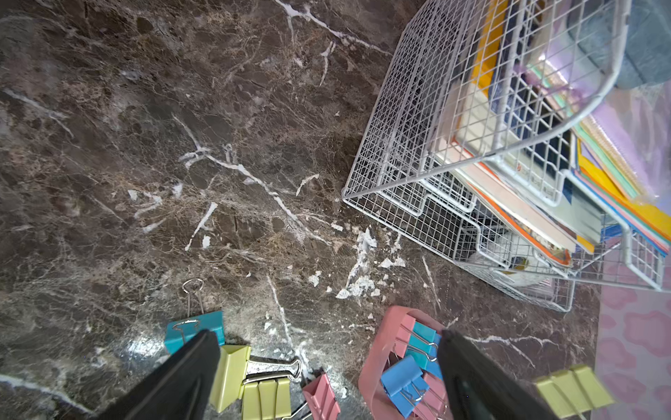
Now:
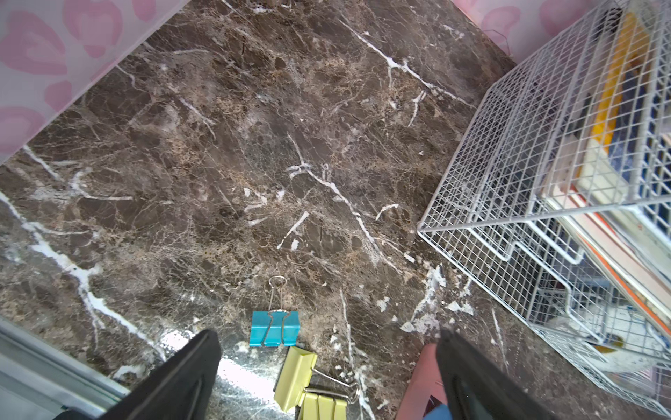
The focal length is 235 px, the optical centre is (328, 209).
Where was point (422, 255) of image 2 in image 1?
[350, 221]
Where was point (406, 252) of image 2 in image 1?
[333, 222]
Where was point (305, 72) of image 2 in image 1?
[181, 33]
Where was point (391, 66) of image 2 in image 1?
[291, 15]
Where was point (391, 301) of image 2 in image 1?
[324, 273]
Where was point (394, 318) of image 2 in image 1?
[329, 289]
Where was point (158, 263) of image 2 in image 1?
[31, 302]
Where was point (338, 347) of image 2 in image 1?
[273, 331]
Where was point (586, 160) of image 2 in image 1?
[465, 108]
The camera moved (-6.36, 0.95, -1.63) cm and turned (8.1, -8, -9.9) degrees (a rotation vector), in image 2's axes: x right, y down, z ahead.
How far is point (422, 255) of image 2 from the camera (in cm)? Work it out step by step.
Match in image 1: (350, 221)
Lens distortion: small
With the camera's turn undone = (350, 221) rotated by (-8.1, 8, 9.9) degrees = (379, 262)
Disparity in x = 379 - 422 = -43 px
Pixels from centre = 379 - 328 = 51 px
Depth = (focal length * move right - pixels from centre * move ahead) / disparity = (235 * (-6.36) - 51 * (-1.63)) / (-43) = (-1494.6 - (-83.13)) / (-43) = -1411.47 / (-43) = 32.8 cm
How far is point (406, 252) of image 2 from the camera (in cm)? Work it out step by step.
Match in image 1: (333, 222)
Lens distortion: small
With the camera's turn undone = (333, 222) rotated by (-8.1, 8, 9.9) degrees = (361, 260)
Disparity in x = 361 - 406 = -45 px
Pixels from centre = 361 - 328 = 33 px
Depth = (focal length * move right - pixels from centre * move ahead) / disparity = (235 * (-6.36) - 33 * (-1.63)) / (-45) = (-1494.6 - (-53.79)) / (-45) = -1440.81 / (-45) = 32.0 cm
